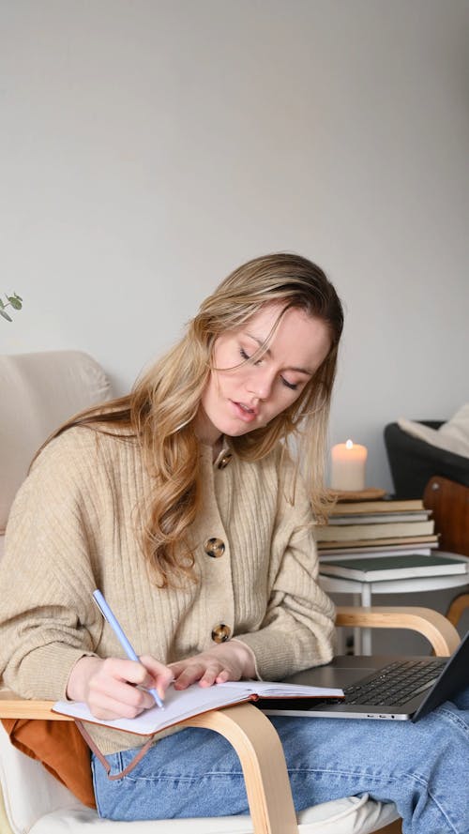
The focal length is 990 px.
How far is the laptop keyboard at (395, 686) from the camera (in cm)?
124.2
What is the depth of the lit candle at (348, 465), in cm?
219.1
